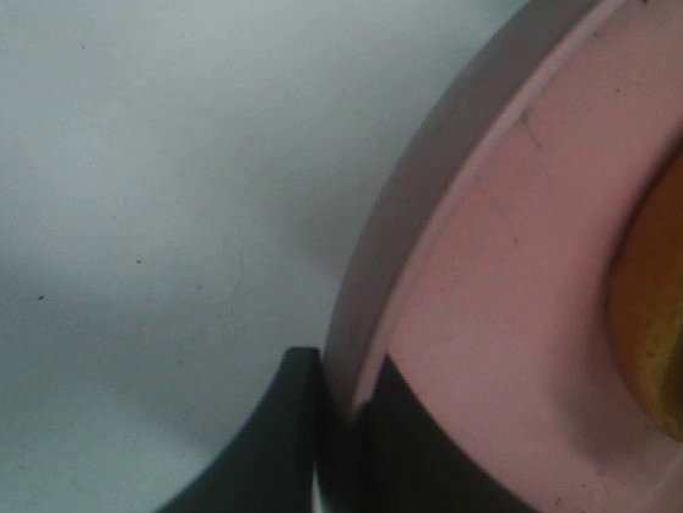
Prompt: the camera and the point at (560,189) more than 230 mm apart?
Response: no

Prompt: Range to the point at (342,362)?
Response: Roughly 99 mm.

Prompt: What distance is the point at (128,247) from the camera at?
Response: Close to 215 mm.

